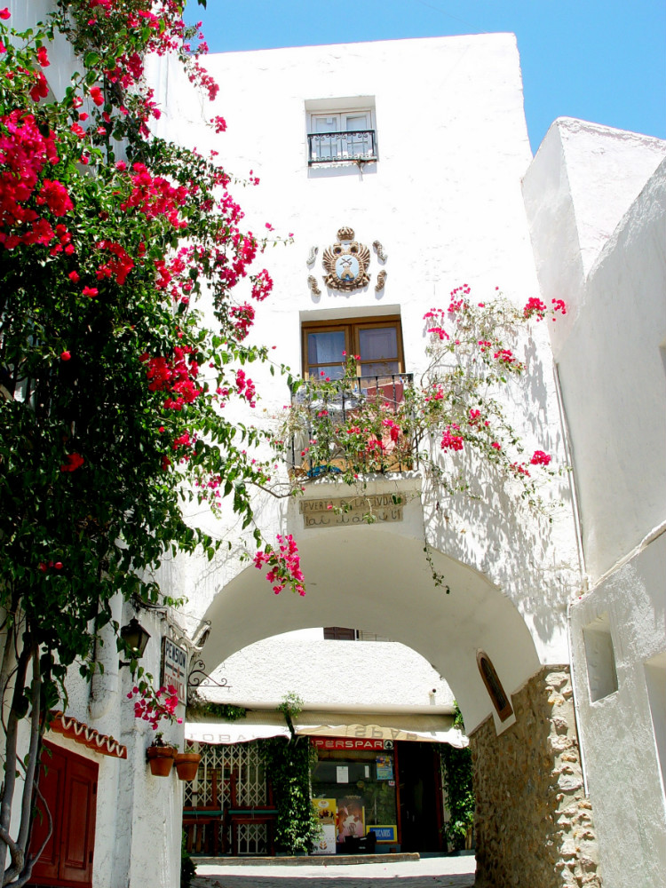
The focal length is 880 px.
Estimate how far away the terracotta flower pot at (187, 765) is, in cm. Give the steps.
Edges: (187, 752), (187, 781)
True span ≈ 22.9 cm
Apparent span = 781 − 752 = 29 px
Distance = focal length × true span / apparent span = 880 × 22.9 / 29 = 694.9 cm
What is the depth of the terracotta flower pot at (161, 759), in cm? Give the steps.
Edges: (161, 745), (161, 776)
True span ≈ 22.4 cm
Apparent span = 776 − 745 = 31 px
Distance = focal length × true span / apparent span = 880 × 22.4 / 31 = 635.9 cm
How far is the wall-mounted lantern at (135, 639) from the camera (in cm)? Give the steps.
Edges: (134, 617), (134, 660)
True span ≈ 28.5 cm
Apparent span = 660 − 617 = 43 px
Distance = focal length × true span / apparent span = 880 × 28.5 / 43 = 583.3 cm
